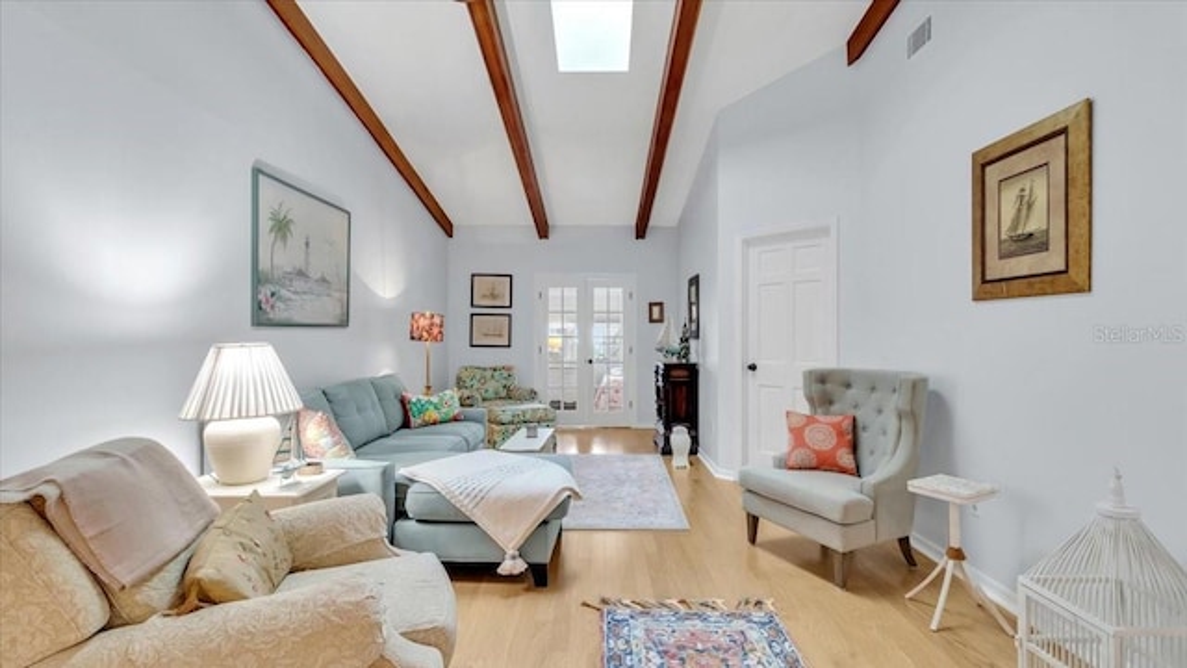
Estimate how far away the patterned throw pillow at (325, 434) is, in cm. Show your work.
Endpoints: (299, 444), (350, 444)
Physical size ≈ 27.2 cm
Size in pixels = 350 − 299 = 51 px
Focal length ≈ 530 px
Distance = focal length × physical size ÷ size in pixels = 530 × 27.2 ÷ 51 = 282.7 cm
